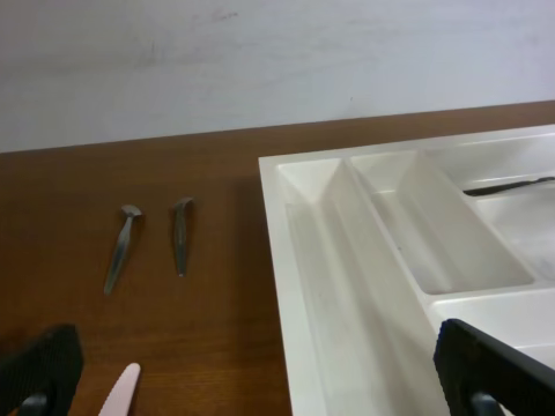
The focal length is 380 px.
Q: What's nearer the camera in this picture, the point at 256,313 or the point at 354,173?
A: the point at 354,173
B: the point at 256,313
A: B
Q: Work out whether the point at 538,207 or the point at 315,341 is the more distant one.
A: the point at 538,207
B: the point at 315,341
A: A
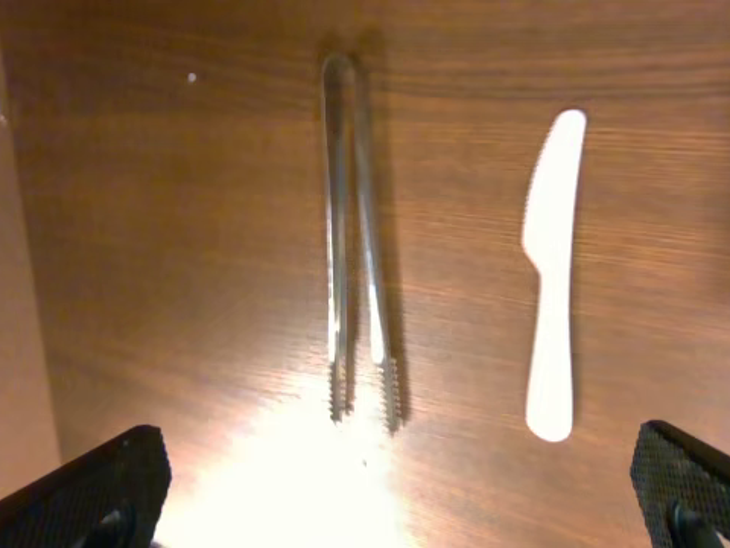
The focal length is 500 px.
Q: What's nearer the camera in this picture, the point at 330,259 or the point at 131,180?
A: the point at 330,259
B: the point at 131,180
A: A
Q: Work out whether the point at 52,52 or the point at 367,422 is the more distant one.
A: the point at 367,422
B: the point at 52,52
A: B
